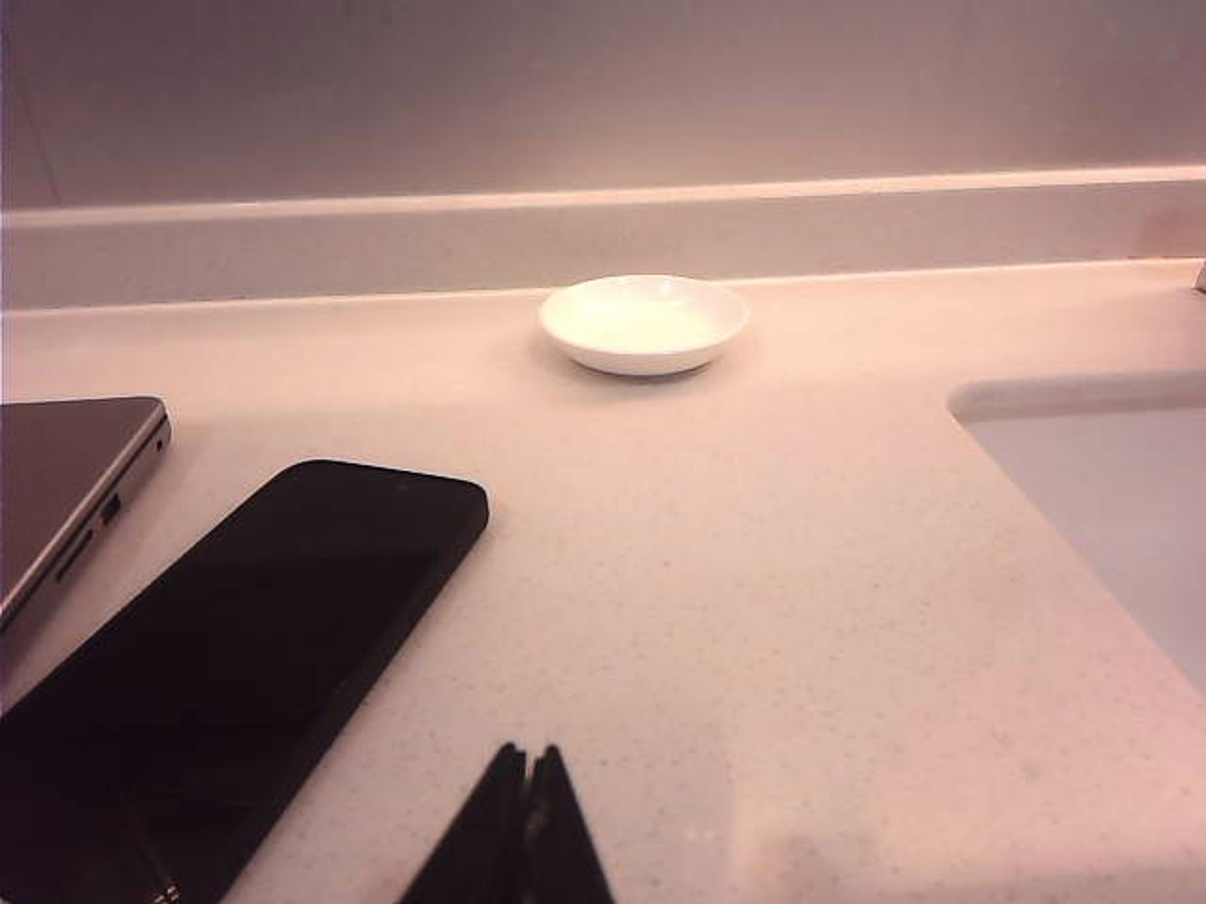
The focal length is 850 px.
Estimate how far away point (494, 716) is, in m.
0.224
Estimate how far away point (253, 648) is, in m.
0.235
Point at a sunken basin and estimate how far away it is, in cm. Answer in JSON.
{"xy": [1112, 490], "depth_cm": 31.9}
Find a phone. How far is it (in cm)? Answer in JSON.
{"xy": [245, 643], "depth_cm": 23.7}
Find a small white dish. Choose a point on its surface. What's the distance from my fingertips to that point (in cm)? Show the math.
Where the fingertips would meet: pixel (533, 782), depth ~ 9.6 cm
Small white dish: pixel (647, 322), depth ~ 44.1 cm
Forward = object depth - fingertip depth = 44.1 - 9.6 = 34.5 cm
Right of the fingertips ~ 2.6 cm
Down from the fingertips ~ -10.2 cm
Distance = sqrt(forward**2 + right**2 + down**2) = sqrt(34.5**2 + 2.6**2 + (-10.2)**2) = 36.1 cm
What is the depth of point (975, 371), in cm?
40.5
